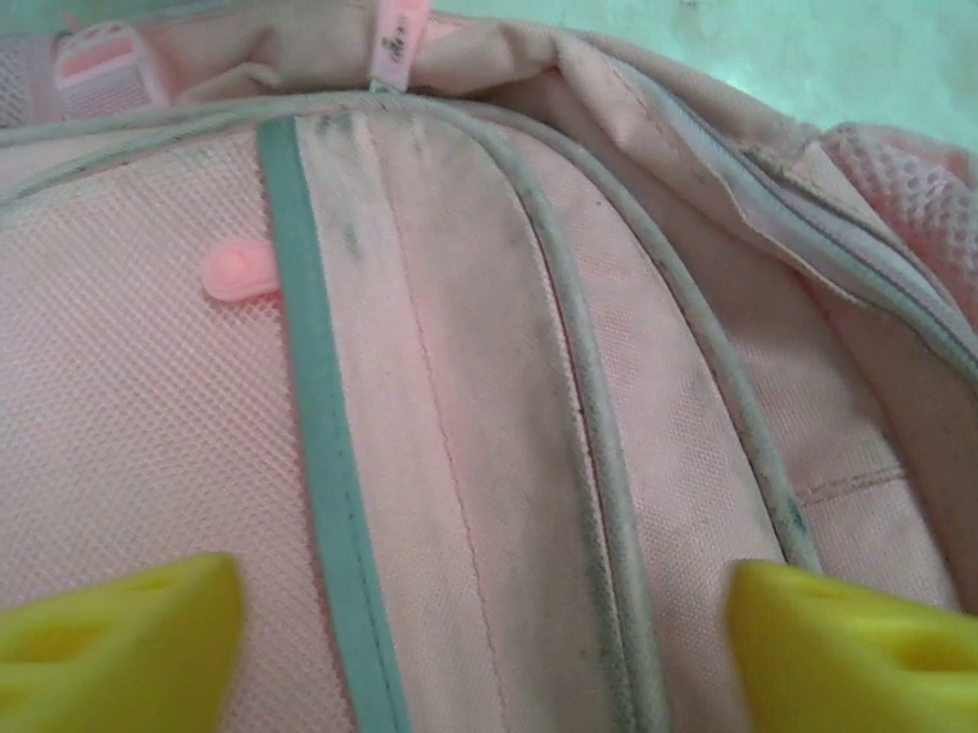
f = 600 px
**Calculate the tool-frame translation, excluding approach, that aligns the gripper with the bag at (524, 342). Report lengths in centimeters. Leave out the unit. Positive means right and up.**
(0.7, 2.8)

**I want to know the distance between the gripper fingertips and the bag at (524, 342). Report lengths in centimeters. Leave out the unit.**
4.4

